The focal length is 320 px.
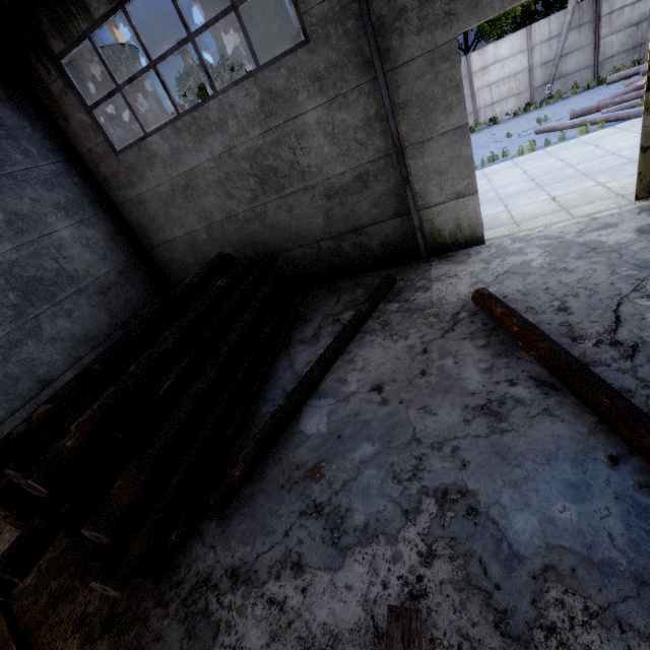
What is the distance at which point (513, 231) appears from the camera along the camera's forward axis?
25.0ft

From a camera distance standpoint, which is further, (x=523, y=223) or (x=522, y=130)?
(x=522, y=130)

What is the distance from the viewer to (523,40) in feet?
56.4

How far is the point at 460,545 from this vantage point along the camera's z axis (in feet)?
9.76

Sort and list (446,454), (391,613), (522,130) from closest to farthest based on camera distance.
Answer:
(391,613), (446,454), (522,130)

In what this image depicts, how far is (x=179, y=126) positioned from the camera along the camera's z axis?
7.46 meters

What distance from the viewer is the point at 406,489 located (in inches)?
141

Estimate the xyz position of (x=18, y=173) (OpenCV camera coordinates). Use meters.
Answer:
(-6.91, -3.43, 7.33)

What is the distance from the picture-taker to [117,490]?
3607mm

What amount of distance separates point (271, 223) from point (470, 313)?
532 cm

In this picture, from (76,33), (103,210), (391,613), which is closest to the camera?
(391,613)

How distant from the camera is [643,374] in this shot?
11.9ft

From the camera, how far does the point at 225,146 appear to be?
749cm

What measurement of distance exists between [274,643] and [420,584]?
1.41 metres

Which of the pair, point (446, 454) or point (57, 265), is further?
point (57, 265)

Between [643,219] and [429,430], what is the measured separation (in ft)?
19.1

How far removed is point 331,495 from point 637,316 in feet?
15.0

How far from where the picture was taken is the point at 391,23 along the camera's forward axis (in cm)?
562

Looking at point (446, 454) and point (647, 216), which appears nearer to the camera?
point (446, 454)

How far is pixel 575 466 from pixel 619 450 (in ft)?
1.42

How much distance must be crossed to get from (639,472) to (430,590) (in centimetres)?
215

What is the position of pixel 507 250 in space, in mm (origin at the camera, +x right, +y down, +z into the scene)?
(3835, -1570, 6836)

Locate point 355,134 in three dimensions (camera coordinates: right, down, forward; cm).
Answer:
(64, -394, 673)
